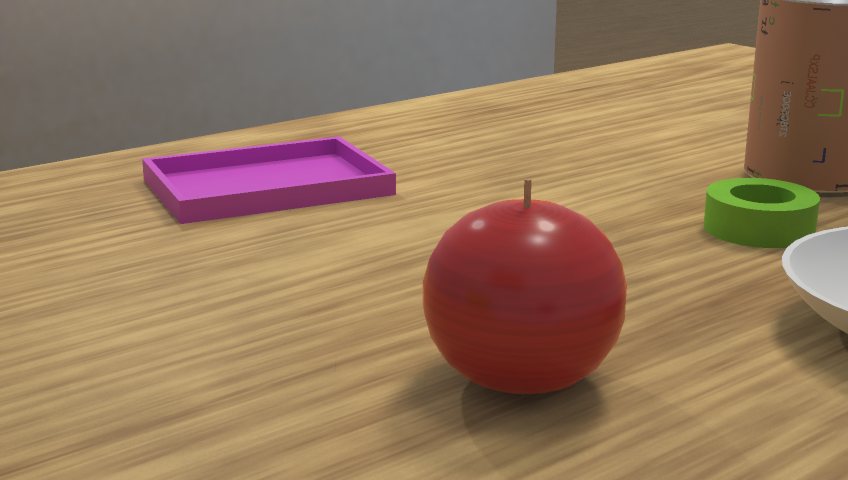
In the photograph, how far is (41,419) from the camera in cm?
41.5

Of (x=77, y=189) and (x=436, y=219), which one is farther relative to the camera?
(x=77, y=189)

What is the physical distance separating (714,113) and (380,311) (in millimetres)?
417

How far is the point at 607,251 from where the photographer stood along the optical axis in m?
0.42

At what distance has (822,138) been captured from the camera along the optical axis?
0.64 meters

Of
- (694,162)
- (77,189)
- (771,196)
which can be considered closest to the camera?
(771,196)

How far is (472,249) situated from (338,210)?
23.3 cm

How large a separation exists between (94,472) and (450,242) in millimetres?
141

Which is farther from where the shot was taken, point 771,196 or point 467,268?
point 771,196

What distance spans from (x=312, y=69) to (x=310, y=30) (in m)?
0.04

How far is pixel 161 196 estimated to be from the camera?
64.5 cm

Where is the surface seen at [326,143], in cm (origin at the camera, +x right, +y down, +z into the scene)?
(-5.9, -5.8, 72.0)

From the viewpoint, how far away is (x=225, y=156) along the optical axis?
0.70 m

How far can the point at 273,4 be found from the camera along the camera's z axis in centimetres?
105.3

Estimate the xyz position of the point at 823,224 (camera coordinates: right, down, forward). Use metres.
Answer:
(0.205, -0.008, 0.614)

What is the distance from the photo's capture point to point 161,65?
1.00 metres

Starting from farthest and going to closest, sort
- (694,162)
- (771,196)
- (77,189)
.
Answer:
1. (694,162)
2. (77,189)
3. (771,196)

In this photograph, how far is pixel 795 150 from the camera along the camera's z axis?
0.65 m

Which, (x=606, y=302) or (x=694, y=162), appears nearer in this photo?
(x=606, y=302)

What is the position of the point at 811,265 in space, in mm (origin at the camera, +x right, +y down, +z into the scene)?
(166, 11, 512)

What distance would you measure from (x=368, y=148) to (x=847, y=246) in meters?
0.32

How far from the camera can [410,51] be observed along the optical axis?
1.16m

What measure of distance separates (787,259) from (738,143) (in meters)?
0.28
